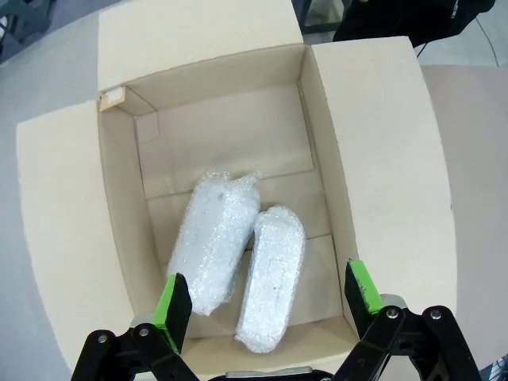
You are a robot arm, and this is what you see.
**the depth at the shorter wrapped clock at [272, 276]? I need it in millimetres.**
In this image, the depth of the shorter wrapped clock at [272, 276] is roughly 304 millimetres.

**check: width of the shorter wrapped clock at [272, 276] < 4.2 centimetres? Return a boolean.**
False

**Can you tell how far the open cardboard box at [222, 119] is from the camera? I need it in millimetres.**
From the viewpoint of this photo, the open cardboard box at [222, 119] is 383 millimetres away.

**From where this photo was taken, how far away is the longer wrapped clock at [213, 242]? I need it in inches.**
The estimated depth of the longer wrapped clock at [213, 242] from the camera is 12.1 inches.

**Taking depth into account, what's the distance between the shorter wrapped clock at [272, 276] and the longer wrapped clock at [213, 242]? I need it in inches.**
Measured point to point, the shorter wrapped clock at [272, 276] and the longer wrapped clock at [213, 242] are 2.9 inches apart.

